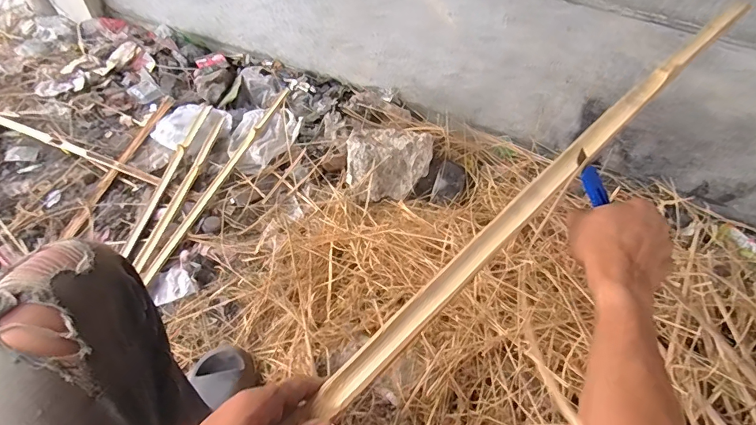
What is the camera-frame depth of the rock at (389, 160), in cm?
109.7
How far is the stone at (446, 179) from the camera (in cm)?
109.1
